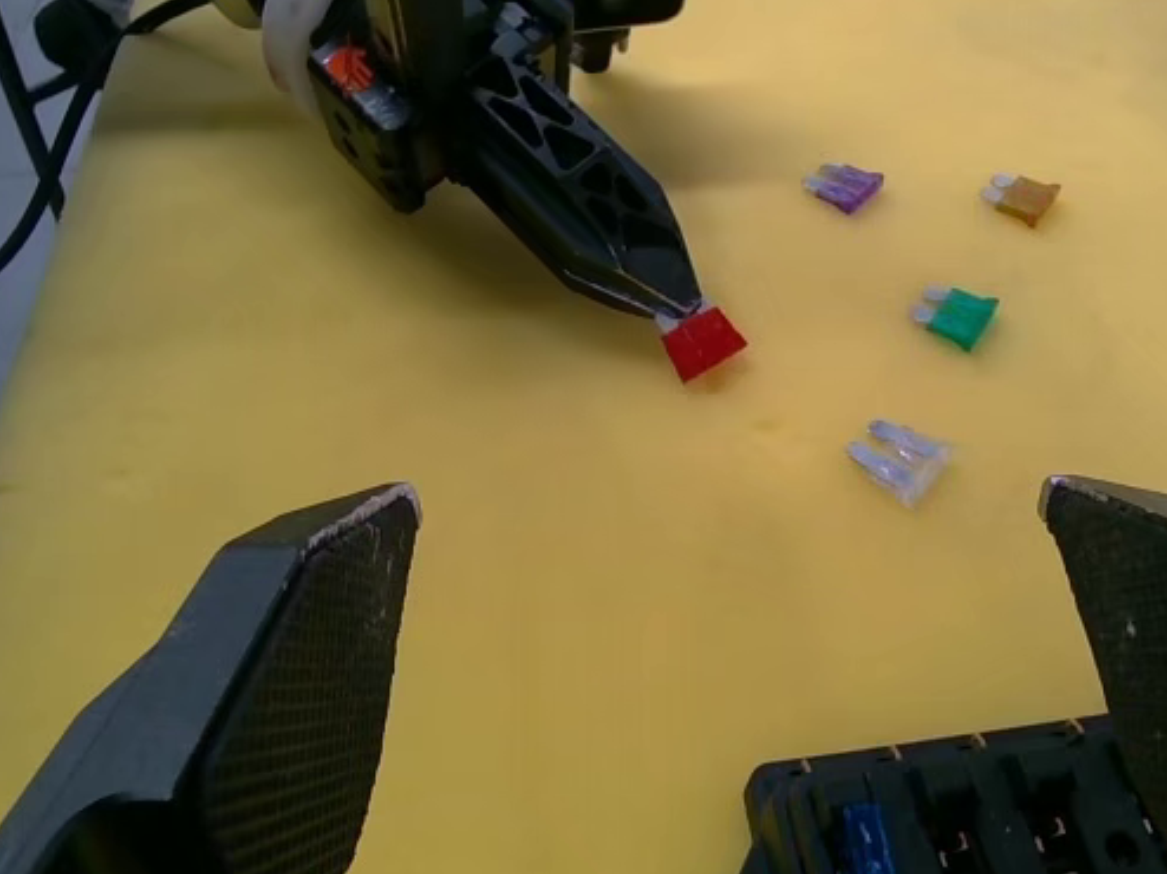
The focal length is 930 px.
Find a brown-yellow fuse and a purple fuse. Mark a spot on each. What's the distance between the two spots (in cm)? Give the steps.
Brown-yellow fuse: at (1019, 197), depth ≈ 25.9 cm
Purple fuse: at (842, 185), depth ≈ 26.3 cm
Difference in the image plane ≈ 5.0 cm
Depth difference = 26.3 − 25.9 = 0.4 cm
Straight-line distance = √(difference in the image plane² + depth difference²) = √(5.0² + 0.4²) = 5.0 cm
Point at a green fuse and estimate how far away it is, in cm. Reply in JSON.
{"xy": [950, 312], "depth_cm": 22.9}
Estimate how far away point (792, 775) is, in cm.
15.3
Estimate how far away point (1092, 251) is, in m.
0.25
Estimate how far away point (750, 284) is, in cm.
23.6
